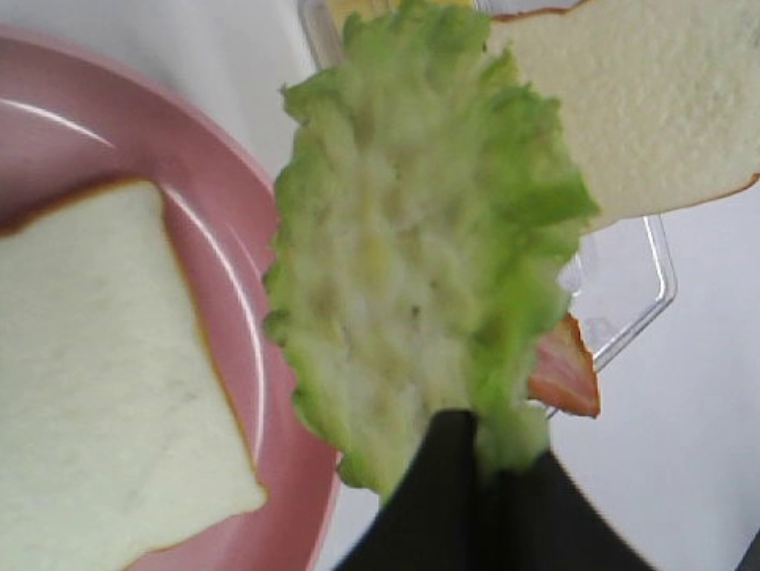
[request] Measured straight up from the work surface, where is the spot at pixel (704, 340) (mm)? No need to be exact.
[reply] 0 millimeters
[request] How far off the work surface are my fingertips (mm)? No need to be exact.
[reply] 160 millimeters
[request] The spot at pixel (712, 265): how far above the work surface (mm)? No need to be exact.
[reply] 0 millimeters
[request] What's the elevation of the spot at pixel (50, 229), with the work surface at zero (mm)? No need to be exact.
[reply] 28 millimeters
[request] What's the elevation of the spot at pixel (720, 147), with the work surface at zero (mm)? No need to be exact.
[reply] 94 millimeters
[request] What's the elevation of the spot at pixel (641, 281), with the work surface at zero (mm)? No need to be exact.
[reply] 42 millimeters
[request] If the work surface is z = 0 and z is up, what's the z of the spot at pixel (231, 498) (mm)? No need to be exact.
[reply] 29 millimeters
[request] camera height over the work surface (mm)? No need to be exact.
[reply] 244 millimeters
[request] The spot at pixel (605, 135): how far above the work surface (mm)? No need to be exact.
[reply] 53 millimeters
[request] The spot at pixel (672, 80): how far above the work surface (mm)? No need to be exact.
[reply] 82 millimeters
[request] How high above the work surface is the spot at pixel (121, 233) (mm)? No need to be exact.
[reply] 29 millimeters
